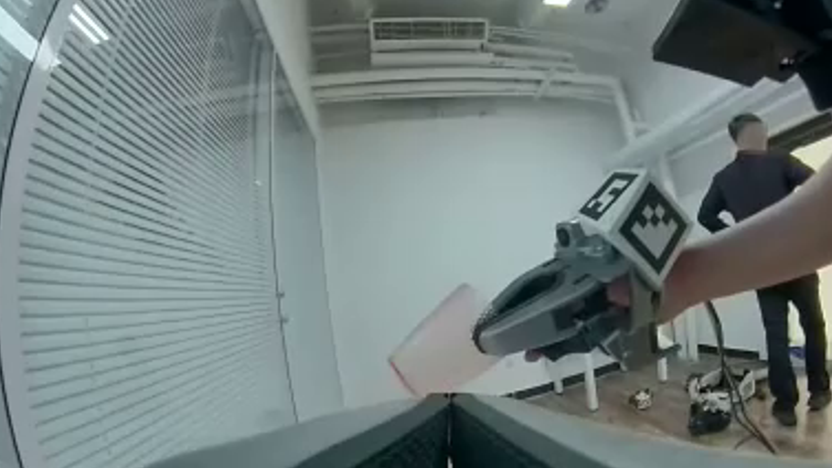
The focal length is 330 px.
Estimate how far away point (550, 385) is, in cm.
284.5
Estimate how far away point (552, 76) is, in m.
2.801
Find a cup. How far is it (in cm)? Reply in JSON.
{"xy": [435, 338], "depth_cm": 27.7}
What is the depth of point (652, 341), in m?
0.261
